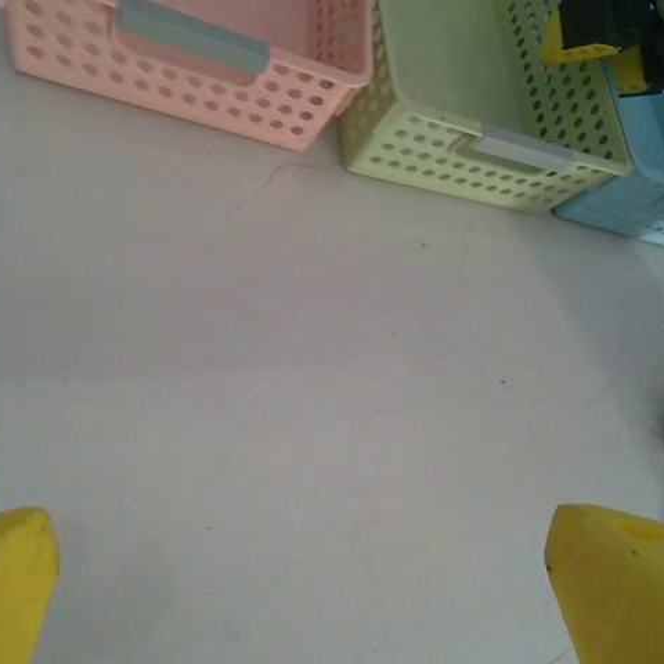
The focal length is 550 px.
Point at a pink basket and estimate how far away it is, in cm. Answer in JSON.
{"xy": [127, 62], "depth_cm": 30.1}
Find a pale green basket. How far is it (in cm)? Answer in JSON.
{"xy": [505, 151], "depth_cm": 37.0}
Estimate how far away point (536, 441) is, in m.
0.38
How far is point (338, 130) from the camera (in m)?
0.41
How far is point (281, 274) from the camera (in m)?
0.35
